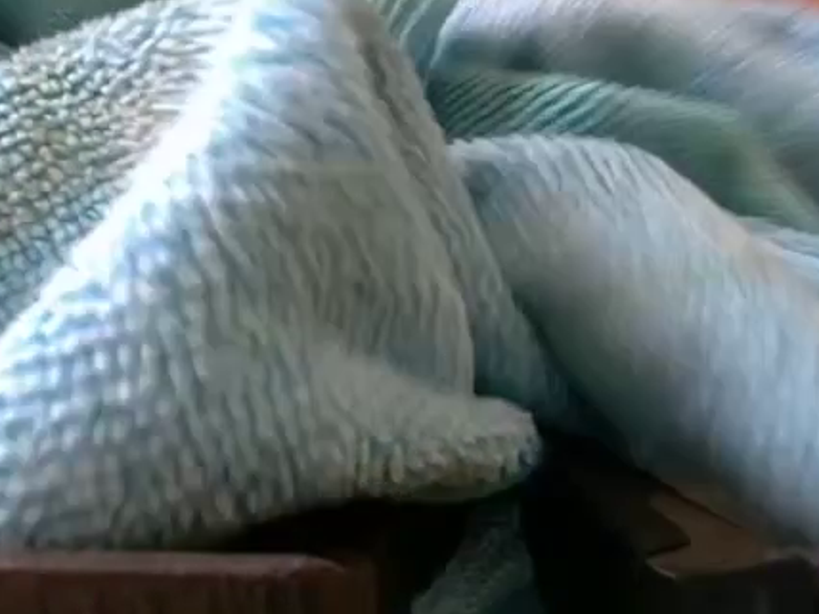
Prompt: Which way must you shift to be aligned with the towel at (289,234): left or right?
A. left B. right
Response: A. left

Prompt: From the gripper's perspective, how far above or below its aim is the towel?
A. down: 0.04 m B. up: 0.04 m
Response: B. up: 0.04 m

